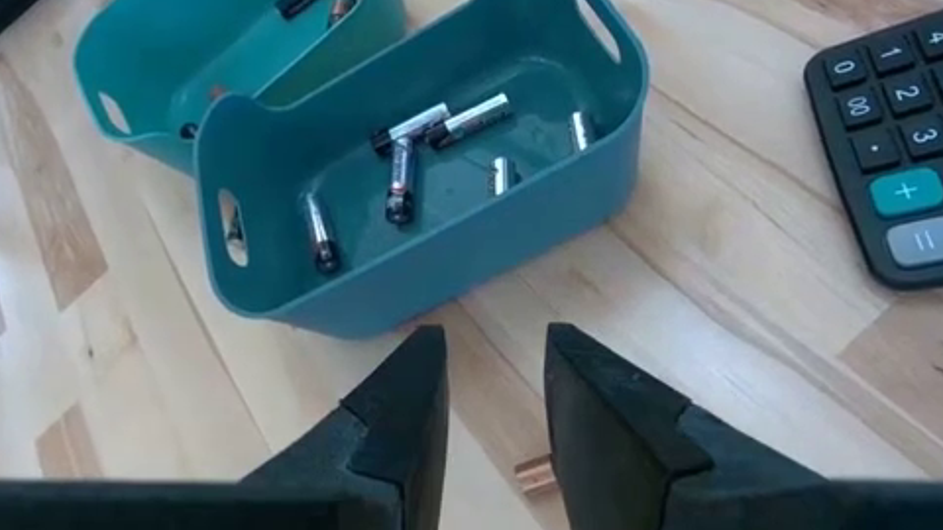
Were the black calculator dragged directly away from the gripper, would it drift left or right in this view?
Right.

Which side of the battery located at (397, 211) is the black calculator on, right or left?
Right.

